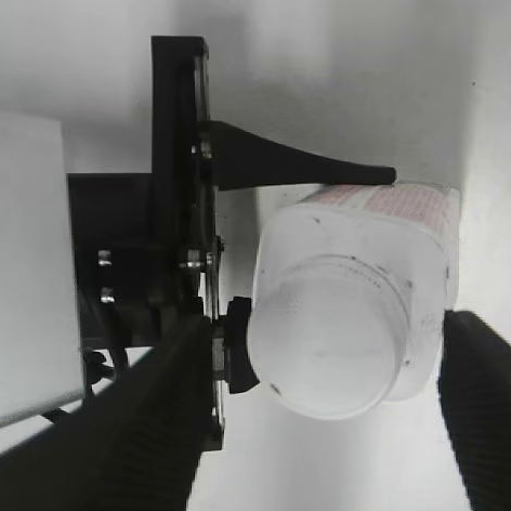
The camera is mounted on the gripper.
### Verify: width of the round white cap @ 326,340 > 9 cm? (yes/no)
No.

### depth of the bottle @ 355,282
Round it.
12 cm.

